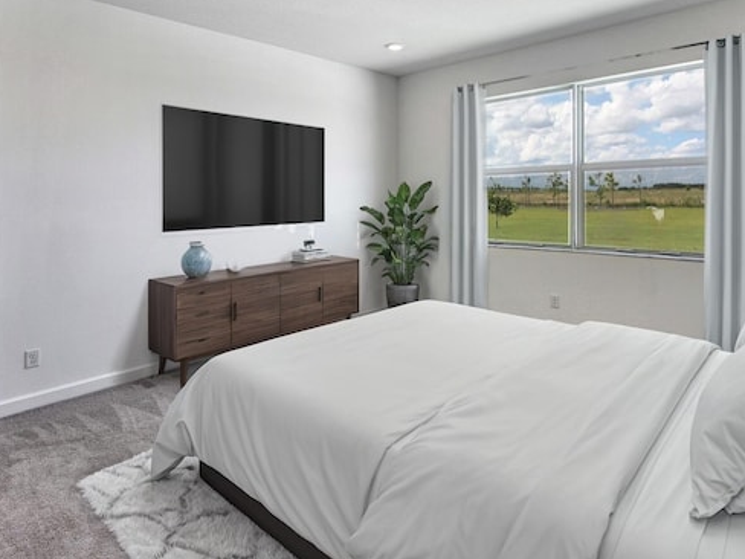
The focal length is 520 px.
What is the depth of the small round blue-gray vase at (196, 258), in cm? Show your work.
Endpoints: (196, 241), (196, 279)
Physical size ≈ 26.6 cm
Apparent size = 279 − 241 = 38 px
Depth = focal length × physical size ÷ apparent size = 520 × 26.6 ÷ 38 = 364.0 cm
